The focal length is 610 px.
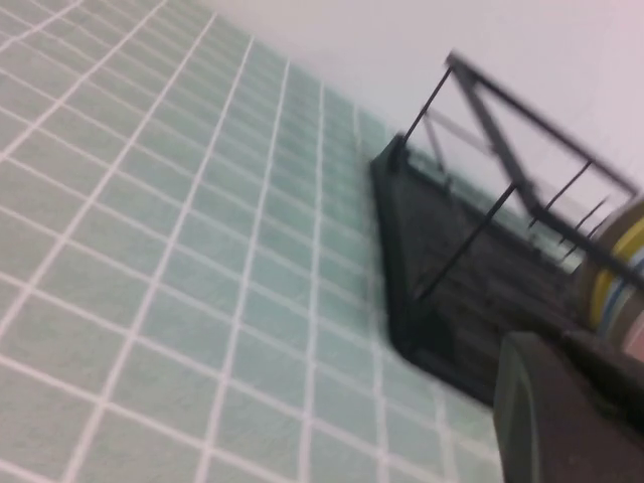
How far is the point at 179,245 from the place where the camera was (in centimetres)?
35.5

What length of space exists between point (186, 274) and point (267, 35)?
1.426 feet

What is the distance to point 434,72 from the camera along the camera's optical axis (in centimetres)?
70.2

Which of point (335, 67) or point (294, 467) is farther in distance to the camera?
point (335, 67)

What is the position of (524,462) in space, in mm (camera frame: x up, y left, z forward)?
(-25, -24, 73)

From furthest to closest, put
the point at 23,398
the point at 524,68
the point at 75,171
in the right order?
the point at 524,68, the point at 75,171, the point at 23,398

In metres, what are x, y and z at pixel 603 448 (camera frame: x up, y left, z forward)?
(-0.024, -0.033, 0.074)

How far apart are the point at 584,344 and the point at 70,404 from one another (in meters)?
0.206

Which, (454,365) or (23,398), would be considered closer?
(23,398)

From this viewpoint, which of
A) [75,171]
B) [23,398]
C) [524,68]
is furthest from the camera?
[524,68]

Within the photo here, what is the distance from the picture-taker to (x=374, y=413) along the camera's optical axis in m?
0.321

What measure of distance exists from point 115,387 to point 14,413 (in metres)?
0.041

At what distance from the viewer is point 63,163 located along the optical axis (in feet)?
1.180

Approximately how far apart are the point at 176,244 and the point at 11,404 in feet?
0.460

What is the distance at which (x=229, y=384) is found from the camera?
0.294 metres

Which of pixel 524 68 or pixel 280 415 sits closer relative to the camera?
pixel 280 415

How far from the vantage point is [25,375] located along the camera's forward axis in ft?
0.801

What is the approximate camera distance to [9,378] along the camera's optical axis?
24.0 cm

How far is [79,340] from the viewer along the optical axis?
270 millimetres

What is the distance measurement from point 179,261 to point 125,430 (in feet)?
0.382

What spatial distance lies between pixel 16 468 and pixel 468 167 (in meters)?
0.638

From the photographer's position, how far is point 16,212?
1.017 feet

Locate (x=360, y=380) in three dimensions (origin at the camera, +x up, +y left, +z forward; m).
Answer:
(-0.073, -0.020, 0.337)
